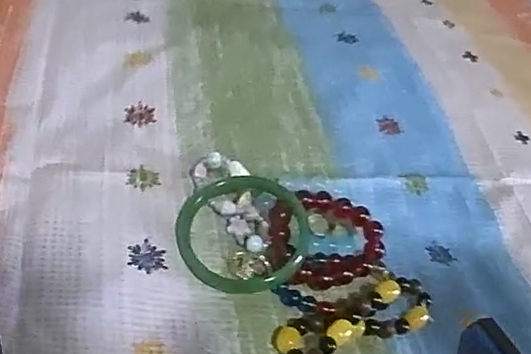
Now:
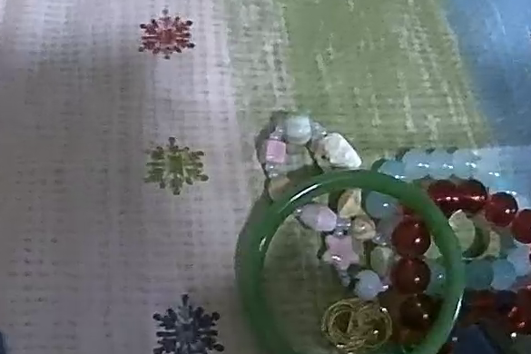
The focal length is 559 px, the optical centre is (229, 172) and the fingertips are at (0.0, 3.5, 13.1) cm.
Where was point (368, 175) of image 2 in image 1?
[252, 180]
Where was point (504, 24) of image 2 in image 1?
[355, 113]
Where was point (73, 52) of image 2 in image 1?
[84, 119]
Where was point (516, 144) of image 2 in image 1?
[357, 178]
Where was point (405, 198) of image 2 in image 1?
[280, 196]
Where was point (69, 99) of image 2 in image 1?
[81, 142]
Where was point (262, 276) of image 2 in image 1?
[190, 236]
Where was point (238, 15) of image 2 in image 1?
[182, 107]
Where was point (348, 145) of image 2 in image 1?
[244, 170]
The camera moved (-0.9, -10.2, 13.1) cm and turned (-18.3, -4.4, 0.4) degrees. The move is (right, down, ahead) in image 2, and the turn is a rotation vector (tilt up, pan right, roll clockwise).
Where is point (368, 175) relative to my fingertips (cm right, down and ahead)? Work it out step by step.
In image 1: (252, 180)
Lens distortion: small
Without the rotation = (252, 180) rotated by (18.3, 4.4, -0.4) degrees = (297, -5)
Shift in y = -5 - 175 = -180 px
Pixels from centre = -5 - 172 = -177 px
Depth = (focal length * move down - pixels from centre * move ahead) / shift = (559 * (-10.2) - (-177) * 13.1) / (-180) = (-5701.8 - (-2318.7)) / (-180) = -3383.1 / (-180) = 18.8 cm
Right of the camera = (x - centre x) * depth / focal length = (368 - 229) * 18.8 / 559 = 4.7 cm
Down from the camera = (y - centre y) * depth / focal length = (175 - 172) * 18.8 / 559 = 0.1 cm
Offset = (right, down, depth) - fingertips = (4.7, 0.1, 18.8) - (0.0, 3.5, 13.1) = (4.7, -3.4, 5.7) cm
Between the fingers? no
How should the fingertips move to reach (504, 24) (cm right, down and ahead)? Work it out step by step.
In image 1: (355, 113)
Lens distortion: too large to triangulate
Estimated depth ~ 24.8 cm
Right of the camera ~ 13.7 cm
Down from the camera ~ -7.4 cm
Offset = (right, down, depth) - fingertips = (13.7, -7.4, 24.8) - (0.0, 3.5, 13.1) = (13.7, -10.9, 11.7) cm
Between the fingers? no
